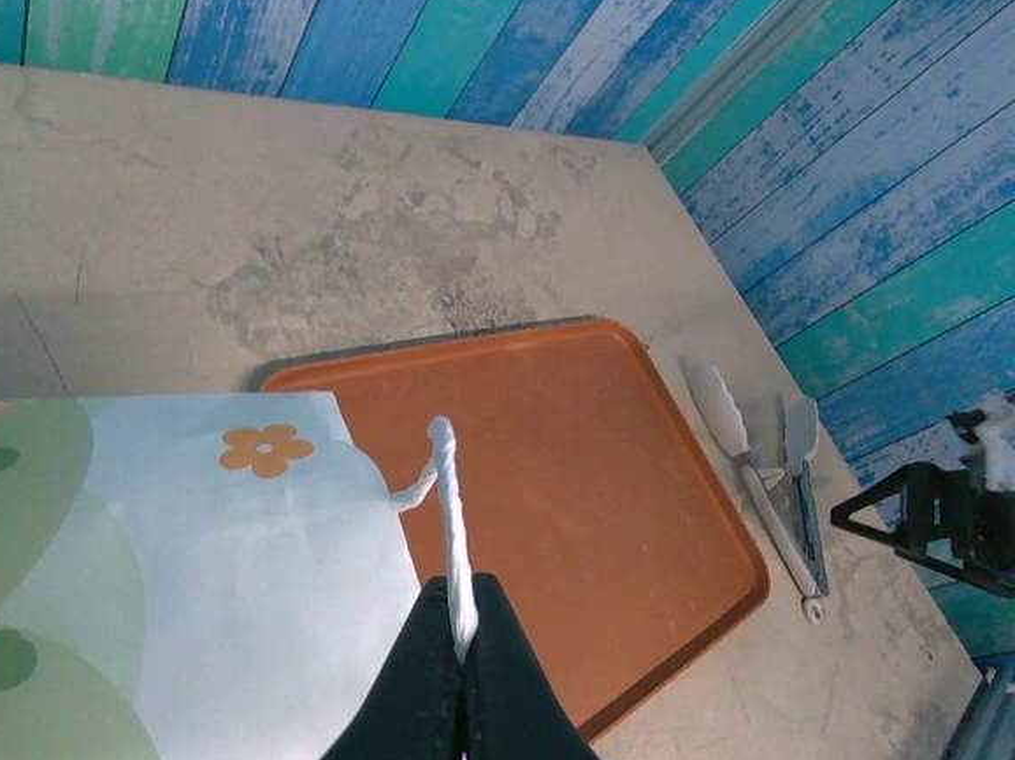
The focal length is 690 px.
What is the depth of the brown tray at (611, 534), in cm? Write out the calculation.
Actual span ≈ 29.4 cm
Opposite edges: (433, 344), (710, 645)
Span in the image = √((710 − 433)² + (645 − 344)²) = 409 px
Distance = focal length × actual span / span in the image = 690 × 29.4 / 409 = 49.6 cm
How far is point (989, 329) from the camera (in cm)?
69.4
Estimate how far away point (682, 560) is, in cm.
52.8
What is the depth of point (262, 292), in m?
0.45
